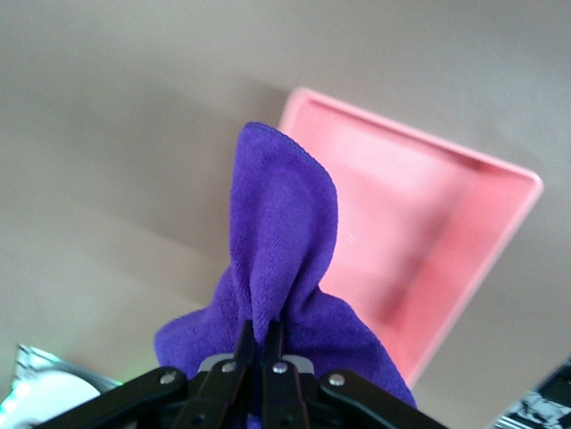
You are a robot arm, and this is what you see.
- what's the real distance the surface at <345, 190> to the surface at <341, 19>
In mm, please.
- 193 mm
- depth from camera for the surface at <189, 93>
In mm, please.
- 411 mm
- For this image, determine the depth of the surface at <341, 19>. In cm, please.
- 36.8 cm
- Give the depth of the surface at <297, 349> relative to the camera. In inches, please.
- 5.9 in
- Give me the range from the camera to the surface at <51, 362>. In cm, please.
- 61.1 cm
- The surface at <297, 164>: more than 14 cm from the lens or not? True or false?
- true
